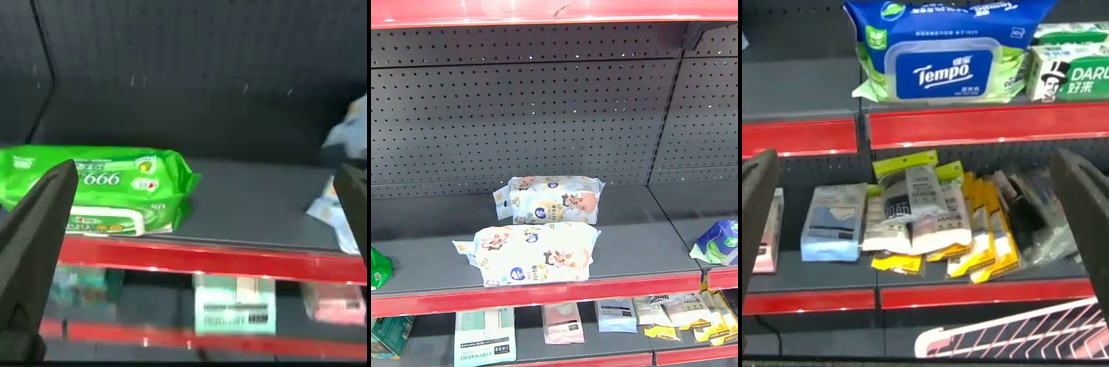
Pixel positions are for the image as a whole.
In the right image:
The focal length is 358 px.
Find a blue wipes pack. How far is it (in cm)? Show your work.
Position in the image: (946, 46)
Opposite edges: (950, 6), (952, 102)
Span in pixels = sqrt((952 - 950)^2 + (102 - 6)^2) = 96 px
Actual span: about 9.6 cm
Distance = focal length * actual span / span in pixels = 358 * 9.6 / 96 = 35.8 cm
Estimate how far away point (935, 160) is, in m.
0.83
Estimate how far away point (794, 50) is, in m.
0.53
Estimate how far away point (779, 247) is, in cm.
76.3
